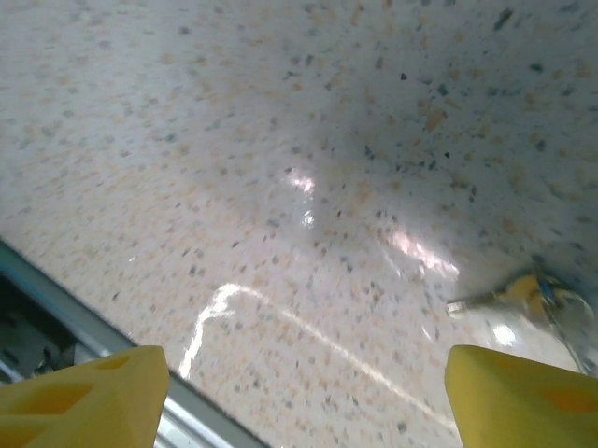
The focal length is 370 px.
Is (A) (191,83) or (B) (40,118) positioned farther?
(B) (40,118)

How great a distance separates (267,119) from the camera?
11.0 cm

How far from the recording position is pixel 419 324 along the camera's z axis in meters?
0.115

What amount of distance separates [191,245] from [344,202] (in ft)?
0.220

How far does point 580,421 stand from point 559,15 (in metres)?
0.077

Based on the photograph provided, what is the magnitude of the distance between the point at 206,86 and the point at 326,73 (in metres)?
0.040

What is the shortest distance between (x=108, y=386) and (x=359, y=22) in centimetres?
9.9

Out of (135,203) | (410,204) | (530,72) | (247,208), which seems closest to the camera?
(530,72)

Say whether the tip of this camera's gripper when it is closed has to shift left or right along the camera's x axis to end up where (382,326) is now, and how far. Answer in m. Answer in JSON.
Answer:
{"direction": "right", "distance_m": 0.026}

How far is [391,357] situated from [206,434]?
4.95 inches

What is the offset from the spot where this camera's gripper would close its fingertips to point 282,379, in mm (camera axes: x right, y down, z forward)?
(-9, 28, 59)

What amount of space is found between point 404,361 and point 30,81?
0.592ft

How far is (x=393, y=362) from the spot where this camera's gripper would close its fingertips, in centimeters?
4.6

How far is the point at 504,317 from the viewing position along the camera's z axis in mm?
103

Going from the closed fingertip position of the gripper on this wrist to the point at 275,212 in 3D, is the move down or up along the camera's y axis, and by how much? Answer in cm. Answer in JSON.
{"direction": "up", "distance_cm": 4.0}

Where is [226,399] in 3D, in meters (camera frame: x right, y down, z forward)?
(-0.035, 0.082, 0.174)

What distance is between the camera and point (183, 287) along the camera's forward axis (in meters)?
0.155

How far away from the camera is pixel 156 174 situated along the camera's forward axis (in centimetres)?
13.7

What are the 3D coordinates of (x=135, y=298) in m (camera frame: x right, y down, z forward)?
(-0.078, 0.034, 0.173)

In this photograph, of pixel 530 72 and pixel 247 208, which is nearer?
pixel 530 72

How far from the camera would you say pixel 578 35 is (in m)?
0.074

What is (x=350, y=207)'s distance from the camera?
0.110m

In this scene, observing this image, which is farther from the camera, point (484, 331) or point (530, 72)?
point (484, 331)

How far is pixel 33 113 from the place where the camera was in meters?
0.154

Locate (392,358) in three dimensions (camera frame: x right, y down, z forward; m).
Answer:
(0.032, 0.045, 0.124)

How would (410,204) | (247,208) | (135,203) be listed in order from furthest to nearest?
(135,203), (247,208), (410,204)

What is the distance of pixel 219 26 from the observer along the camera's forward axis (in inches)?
4.14
